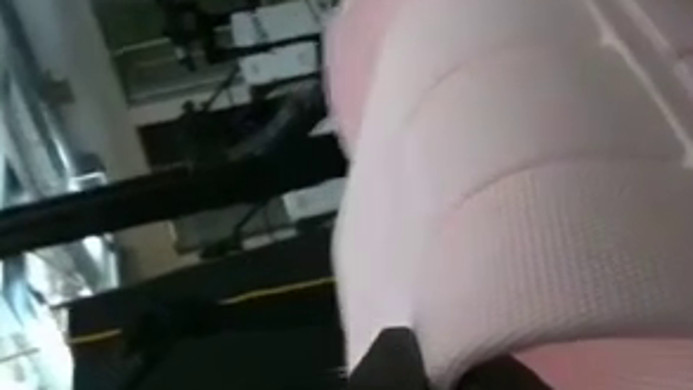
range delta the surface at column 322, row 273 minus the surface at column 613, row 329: 8ft
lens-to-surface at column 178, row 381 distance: 8ft
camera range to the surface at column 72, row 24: 16ft
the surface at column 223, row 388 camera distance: 8ft
